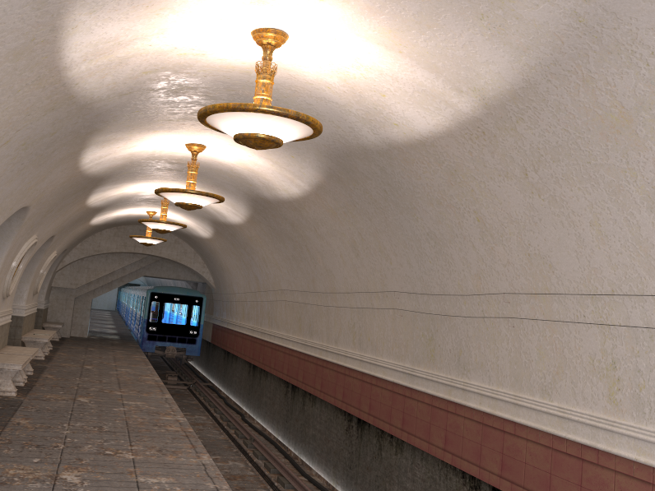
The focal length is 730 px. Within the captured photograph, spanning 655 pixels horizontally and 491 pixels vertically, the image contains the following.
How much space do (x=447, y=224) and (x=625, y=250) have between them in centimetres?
248

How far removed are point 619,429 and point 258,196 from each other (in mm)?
8119

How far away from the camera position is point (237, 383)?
2062 centimetres

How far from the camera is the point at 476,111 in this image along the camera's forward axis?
230 inches

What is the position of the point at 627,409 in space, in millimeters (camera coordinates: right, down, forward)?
(2252, 1229, 5618)

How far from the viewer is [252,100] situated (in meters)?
7.84

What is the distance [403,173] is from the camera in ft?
25.4

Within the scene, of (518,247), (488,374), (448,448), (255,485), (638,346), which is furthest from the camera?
(255,485)

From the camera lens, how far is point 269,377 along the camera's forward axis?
1706 cm

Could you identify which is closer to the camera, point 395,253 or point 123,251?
point 395,253

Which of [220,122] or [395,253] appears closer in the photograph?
[220,122]

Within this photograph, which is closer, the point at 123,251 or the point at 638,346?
the point at 638,346

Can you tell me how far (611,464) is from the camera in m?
5.74

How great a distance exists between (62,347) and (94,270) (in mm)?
4235

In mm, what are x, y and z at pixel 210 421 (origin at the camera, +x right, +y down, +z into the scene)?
(-2864, 4293, 17814)

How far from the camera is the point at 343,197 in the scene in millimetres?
9704

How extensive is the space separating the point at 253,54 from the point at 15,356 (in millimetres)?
8465

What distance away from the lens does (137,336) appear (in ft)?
92.6

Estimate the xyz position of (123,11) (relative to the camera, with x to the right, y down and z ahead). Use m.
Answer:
(-1.40, -1.61, 4.92)

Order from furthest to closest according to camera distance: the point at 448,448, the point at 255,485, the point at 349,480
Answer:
the point at 255,485, the point at 349,480, the point at 448,448

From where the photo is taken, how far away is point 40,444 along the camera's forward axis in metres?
8.22

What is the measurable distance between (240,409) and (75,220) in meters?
6.72

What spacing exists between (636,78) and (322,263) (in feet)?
27.3
